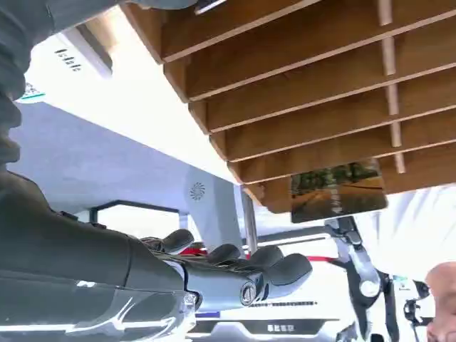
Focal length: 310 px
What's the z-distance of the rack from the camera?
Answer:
17.6 centimetres
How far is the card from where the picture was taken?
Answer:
18.7 centimetres
